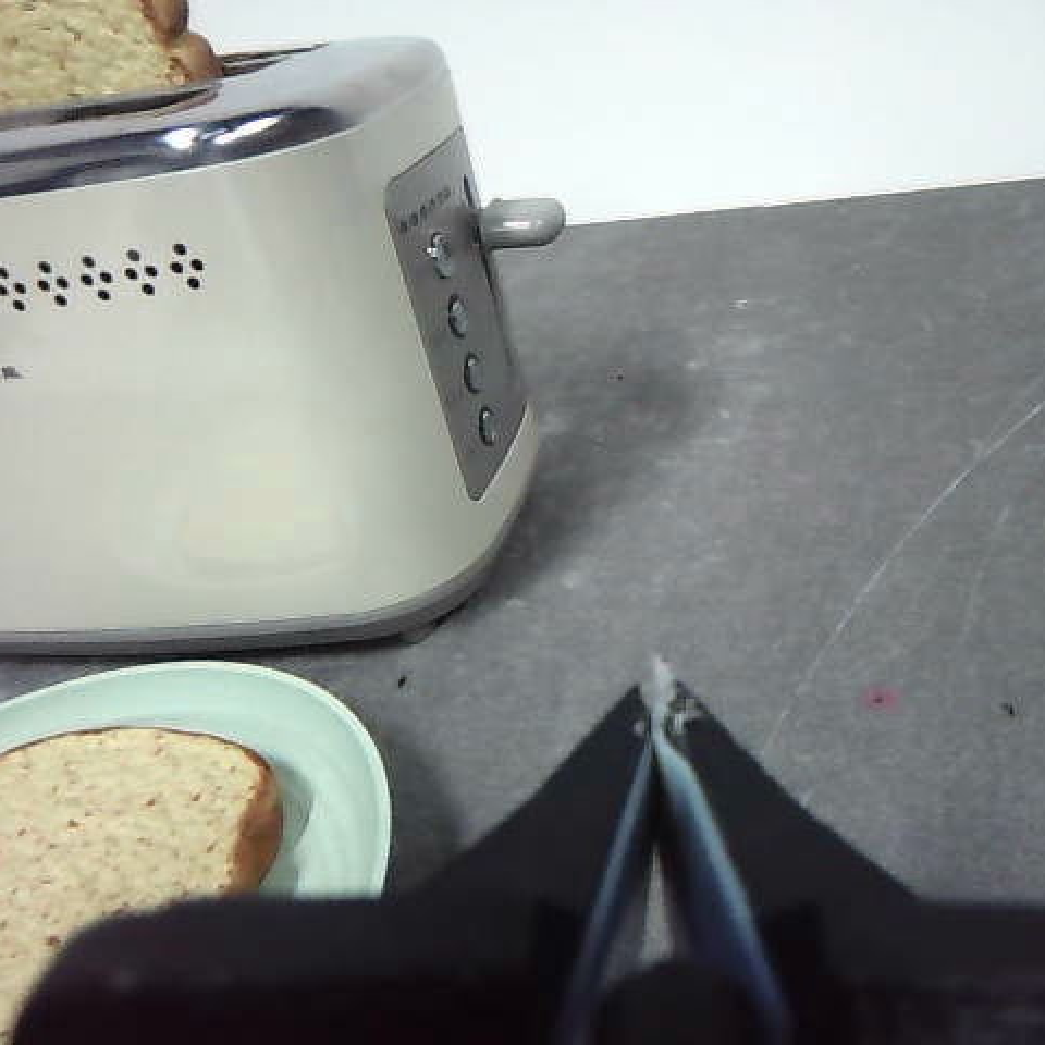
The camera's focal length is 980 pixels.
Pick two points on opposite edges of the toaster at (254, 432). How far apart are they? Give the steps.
True span ~ 21.3 cm
Edge pixels: (254, 53), (254, 645)
Span in pixels = 645 - 53 = 592 px
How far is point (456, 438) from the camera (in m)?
0.335
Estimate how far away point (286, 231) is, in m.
0.272
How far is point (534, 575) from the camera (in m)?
0.379
